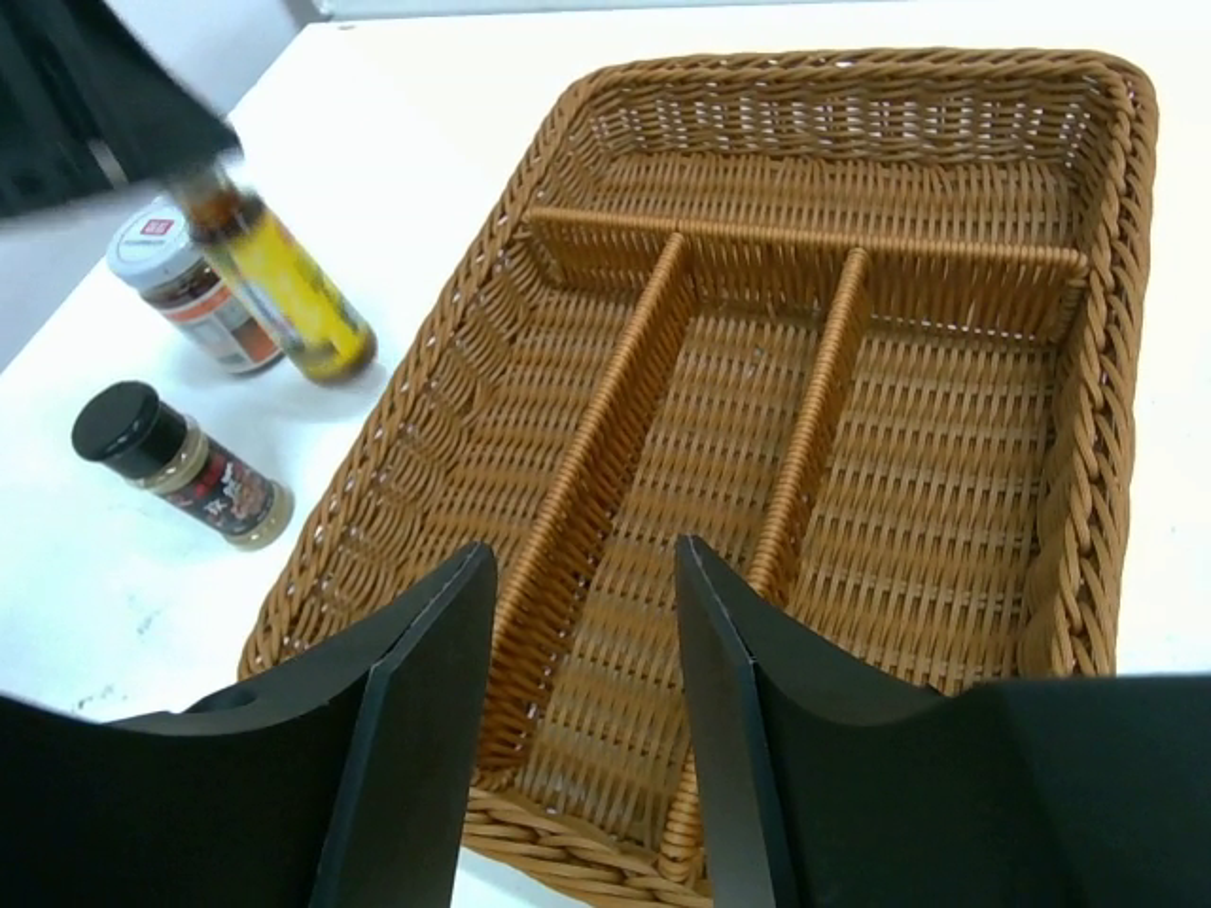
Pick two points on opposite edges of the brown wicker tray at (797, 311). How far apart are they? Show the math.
Actual span ≈ 29.6 cm
Edges: (359, 439), (1127, 501)
Apparent span = √((1127 - 359)² + (501 - 439)²) = 770 px
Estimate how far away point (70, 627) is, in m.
0.41
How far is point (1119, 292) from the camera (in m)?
0.27
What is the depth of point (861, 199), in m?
0.40
